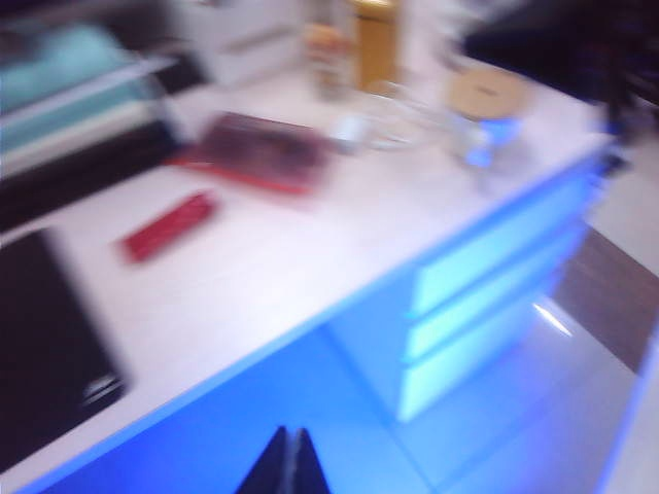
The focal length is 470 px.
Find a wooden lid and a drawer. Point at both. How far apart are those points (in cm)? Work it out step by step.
Wooden lid: at (486, 93), depth ≈ 57.8 cm
Drawer: at (505, 234), depth ≈ 66.3 cm
Difference across the image ≈ 17.9 cm
Depth difference = 66.3 − 57.8 = 8.5 cm
Total distance = √(difference across the image² + depth difference²) = √(17.9² + 8.5²) = 19.8 cm
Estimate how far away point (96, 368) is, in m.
0.473
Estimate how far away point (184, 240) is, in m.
0.566
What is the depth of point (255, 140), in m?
0.614
